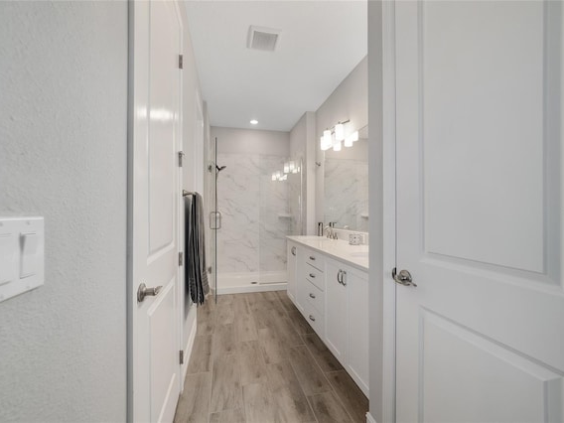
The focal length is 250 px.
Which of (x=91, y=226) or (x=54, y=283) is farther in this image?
(x=91, y=226)

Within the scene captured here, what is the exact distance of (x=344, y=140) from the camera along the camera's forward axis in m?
2.81

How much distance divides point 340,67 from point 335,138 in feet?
2.31

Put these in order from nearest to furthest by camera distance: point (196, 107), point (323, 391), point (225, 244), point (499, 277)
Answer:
point (499, 277) → point (323, 391) → point (196, 107) → point (225, 244)

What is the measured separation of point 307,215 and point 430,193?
8.80ft

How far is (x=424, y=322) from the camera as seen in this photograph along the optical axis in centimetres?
101

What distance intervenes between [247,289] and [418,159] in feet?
10.5

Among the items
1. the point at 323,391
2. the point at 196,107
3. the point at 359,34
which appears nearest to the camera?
the point at 323,391

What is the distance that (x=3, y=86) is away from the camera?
37 cm

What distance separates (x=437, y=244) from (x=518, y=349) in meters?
0.36

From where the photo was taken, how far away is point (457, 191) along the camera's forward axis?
88 centimetres

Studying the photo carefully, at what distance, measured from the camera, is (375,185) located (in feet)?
4.17

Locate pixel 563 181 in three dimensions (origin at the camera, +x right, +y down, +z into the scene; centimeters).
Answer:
(69, -7, 63)

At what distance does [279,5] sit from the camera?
5.83 feet

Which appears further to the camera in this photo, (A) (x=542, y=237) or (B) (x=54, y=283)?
(A) (x=542, y=237)

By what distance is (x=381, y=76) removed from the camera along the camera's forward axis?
3.96 feet

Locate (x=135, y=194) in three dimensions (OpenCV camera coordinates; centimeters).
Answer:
(-49, -6, 86)

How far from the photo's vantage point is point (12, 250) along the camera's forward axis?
0.37m

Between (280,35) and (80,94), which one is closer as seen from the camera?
(80,94)

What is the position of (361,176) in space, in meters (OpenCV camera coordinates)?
(0.79, -0.35, 2.54)

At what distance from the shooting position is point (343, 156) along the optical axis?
2869mm

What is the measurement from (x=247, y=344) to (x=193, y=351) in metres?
0.46

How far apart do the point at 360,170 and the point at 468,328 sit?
74.6 inches
